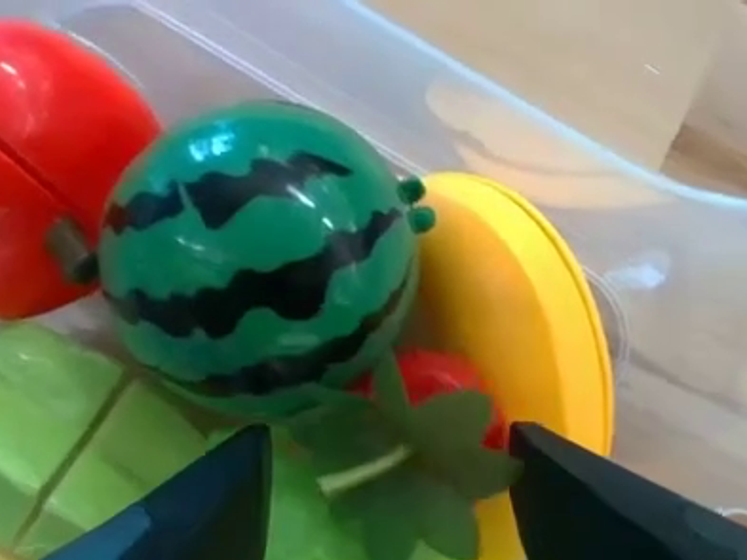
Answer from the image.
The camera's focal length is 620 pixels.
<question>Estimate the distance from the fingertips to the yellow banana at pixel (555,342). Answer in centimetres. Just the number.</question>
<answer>4.1</answer>
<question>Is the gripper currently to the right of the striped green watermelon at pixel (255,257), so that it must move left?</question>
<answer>Yes.</answer>
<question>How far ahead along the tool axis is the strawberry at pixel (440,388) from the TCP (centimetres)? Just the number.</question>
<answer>1.1</answer>
